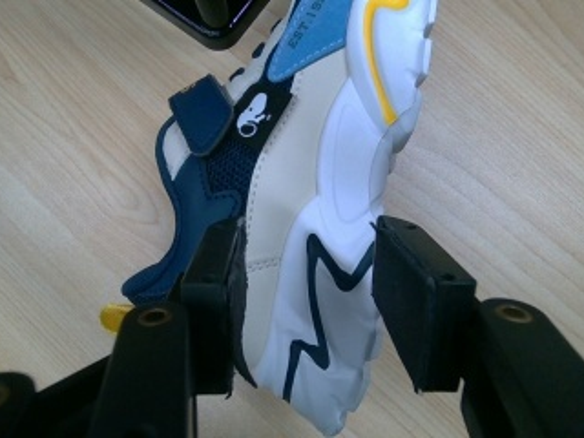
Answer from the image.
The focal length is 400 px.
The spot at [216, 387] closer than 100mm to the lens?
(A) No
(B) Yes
(B)
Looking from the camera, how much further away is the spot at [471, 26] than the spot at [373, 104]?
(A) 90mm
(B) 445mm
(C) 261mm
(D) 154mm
(A)
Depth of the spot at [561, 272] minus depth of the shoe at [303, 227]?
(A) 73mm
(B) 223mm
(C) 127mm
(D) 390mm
(A)
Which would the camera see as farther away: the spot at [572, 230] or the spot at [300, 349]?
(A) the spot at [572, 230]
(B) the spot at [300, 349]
(A)
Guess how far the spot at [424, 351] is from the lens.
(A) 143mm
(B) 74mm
(B)
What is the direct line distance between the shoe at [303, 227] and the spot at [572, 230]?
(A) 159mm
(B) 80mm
(A)
